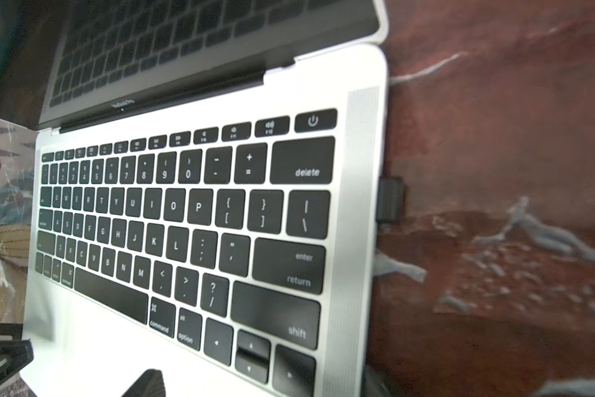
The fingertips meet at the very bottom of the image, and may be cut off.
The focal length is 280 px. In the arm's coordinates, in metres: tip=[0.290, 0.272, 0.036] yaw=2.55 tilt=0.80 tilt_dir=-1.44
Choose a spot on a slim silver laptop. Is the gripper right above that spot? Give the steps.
Slim silver laptop: pixel (213, 120)
Spot straight below the gripper: (283, 369)
Offset right in the picture ≈ -0.036 m
Offset up in the picture ≈ 0.101 m
Picture right, in the arm's axes = (cos(yaw), sin(yaw)) = (cos(2.55), sin(2.55)) = (-0.830, 0.558)
Picture up, in the arm's axes = (-sin(yaw), cos(yaw)) = (-0.558, -0.830)
Move = offset right * picture right + offset up * picture up = -0.036 * (-0.830, 0.558) + 0.101 * (-0.558, -0.830) = (-0.026, -0.104) m
Goal = tip + move = (0.290, 0.272) + (-0.026, -0.104) = (0.264, 0.168) m
Length of the move = sqrt((-0.026)^2 + (-0.104)^2) = 0.107 m
Lined up (within 0.02 m)? 0.107 >= 0.02, so no
